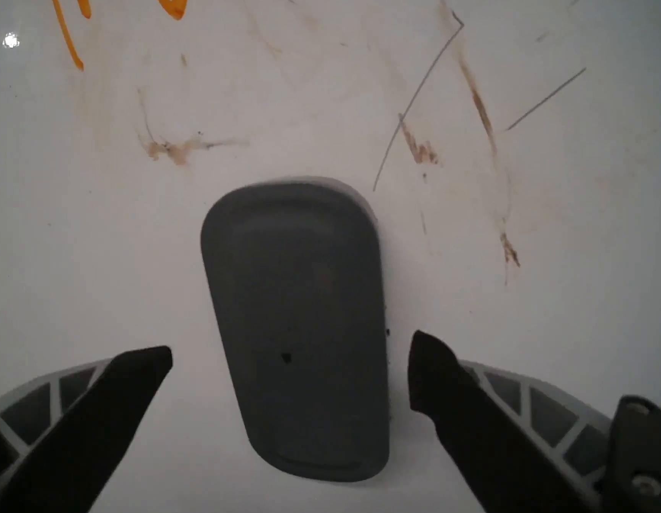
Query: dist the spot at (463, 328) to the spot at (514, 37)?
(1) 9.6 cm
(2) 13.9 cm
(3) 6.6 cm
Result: (1) 9.6 cm
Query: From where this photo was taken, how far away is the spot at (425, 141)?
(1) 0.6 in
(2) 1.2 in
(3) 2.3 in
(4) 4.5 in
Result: (4) 4.5 in
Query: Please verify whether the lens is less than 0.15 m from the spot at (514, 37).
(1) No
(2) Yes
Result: (2) Yes
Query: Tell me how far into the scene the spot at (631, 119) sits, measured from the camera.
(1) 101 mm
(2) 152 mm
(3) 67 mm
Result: (1) 101 mm
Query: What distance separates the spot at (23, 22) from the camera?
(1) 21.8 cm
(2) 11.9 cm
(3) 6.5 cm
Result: (2) 11.9 cm
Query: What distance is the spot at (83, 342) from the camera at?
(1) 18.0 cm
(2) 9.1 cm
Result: (1) 18.0 cm
